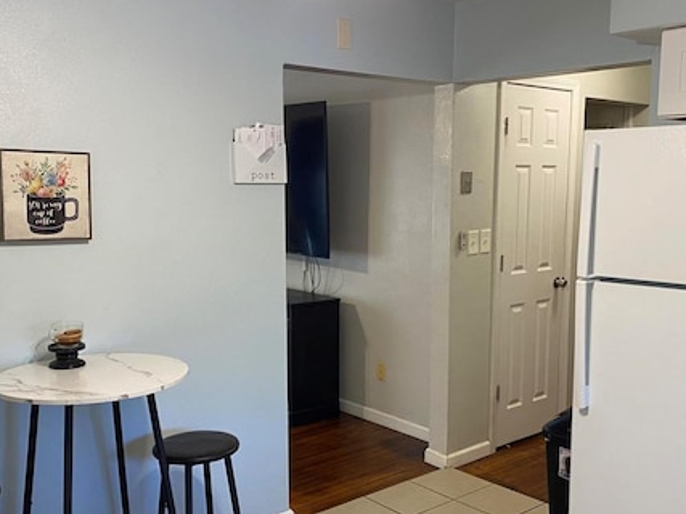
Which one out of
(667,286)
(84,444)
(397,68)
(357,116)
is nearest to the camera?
(667,286)

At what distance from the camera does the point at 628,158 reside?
235 cm

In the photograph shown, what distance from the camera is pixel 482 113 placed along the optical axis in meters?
4.01

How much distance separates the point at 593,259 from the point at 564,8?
146cm

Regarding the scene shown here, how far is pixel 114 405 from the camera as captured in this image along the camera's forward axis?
106 inches

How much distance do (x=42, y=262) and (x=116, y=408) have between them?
0.57 metres

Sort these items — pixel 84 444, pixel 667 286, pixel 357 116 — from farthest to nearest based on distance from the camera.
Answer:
pixel 357 116 > pixel 84 444 > pixel 667 286

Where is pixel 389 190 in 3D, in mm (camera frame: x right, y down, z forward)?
(281, -399, 4589)

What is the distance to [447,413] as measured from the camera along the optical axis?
4.00m

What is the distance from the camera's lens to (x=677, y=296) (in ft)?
7.39

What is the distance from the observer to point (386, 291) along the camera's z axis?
4677 millimetres

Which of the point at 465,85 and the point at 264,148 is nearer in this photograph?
the point at 264,148

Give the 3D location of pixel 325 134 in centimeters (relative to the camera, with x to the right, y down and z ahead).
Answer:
(-11, -75, 472)

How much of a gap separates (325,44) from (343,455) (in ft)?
7.29

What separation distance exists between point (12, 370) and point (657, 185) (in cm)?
212

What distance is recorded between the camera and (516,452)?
4.26 m

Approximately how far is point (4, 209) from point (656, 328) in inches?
82.5

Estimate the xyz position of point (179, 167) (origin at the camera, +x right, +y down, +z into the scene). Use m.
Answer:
(-0.62, -0.33, 2.89)

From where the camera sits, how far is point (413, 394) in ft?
14.9

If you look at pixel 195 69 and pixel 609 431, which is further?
pixel 195 69

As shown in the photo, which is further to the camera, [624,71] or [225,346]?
[624,71]

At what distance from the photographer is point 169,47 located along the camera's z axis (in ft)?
9.31

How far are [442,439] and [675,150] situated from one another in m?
2.24
